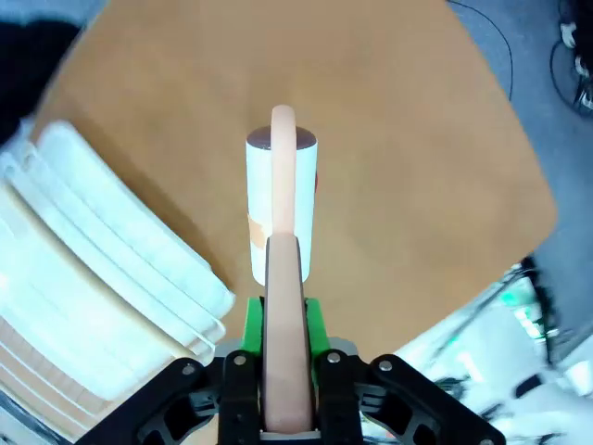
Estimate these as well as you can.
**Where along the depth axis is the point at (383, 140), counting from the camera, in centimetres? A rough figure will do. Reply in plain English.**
The distance from the camera to the point at (383, 140) is 35 cm.

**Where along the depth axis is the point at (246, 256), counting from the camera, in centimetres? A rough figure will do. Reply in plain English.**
The distance from the camera to the point at (246, 256) is 42 cm.

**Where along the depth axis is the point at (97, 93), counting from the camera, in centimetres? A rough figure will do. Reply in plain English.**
The distance from the camera to the point at (97, 93) is 31 cm.

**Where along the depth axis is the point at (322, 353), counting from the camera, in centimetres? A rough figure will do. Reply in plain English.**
The distance from the camera to the point at (322, 353) is 10 cm.

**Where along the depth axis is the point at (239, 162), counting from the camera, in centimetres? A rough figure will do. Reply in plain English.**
The distance from the camera to the point at (239, 162) is 36 cm.

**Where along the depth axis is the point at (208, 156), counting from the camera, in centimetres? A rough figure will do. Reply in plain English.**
The distance from the camera to the point at (208, 156) is 35 cm.

